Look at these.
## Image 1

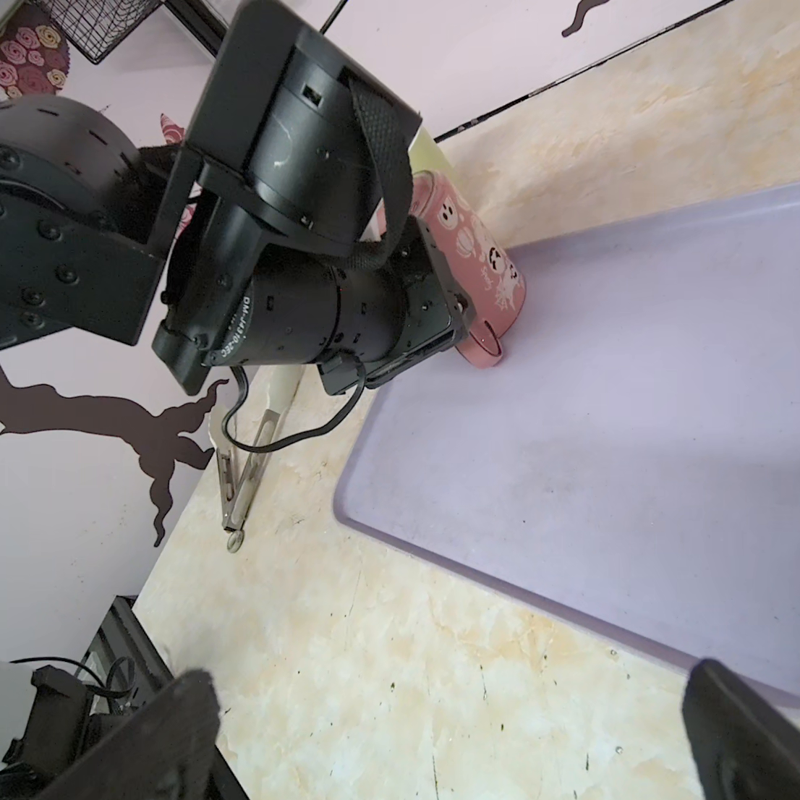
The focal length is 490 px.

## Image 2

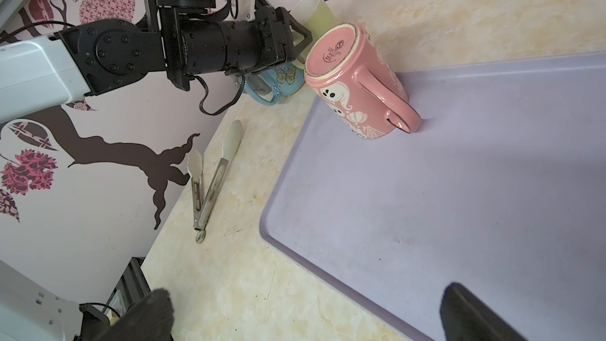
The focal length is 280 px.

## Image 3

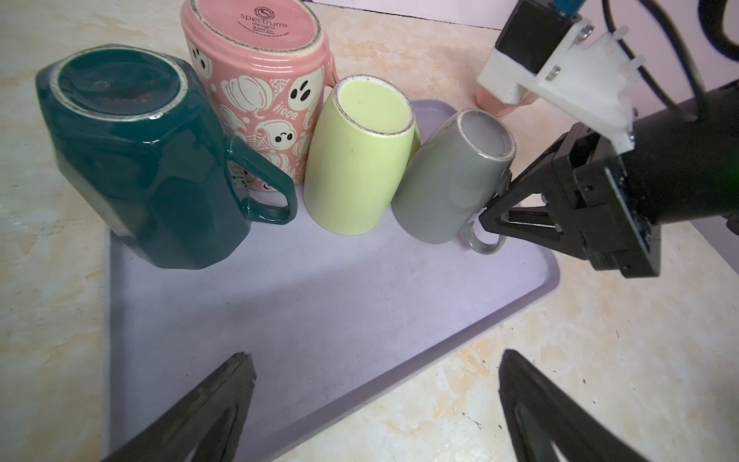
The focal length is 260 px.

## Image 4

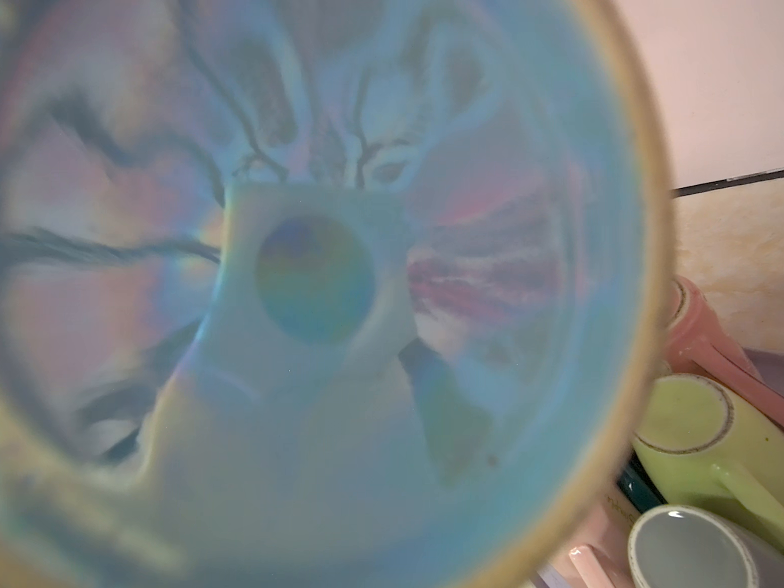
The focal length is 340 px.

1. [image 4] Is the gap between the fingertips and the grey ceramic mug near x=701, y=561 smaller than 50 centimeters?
yes
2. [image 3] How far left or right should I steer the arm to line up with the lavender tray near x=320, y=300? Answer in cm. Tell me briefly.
Approximately 4.1 centimeters left.
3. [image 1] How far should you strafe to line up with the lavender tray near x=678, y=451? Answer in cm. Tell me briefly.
12.8 centimeters right, more or less.
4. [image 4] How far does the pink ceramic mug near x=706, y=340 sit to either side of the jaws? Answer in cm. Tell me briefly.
Close to 23.6 centimeters right.
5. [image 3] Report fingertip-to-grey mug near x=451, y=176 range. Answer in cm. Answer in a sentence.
The grey mug near x=451, y=176 is 14.5 centimeters away.
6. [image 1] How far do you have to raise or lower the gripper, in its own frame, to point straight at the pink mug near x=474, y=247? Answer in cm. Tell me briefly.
Target offset 3.4 centimeters up.
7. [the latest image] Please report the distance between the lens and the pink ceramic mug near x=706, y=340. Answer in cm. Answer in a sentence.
It's roughly 24.4 centimeters from the lens.
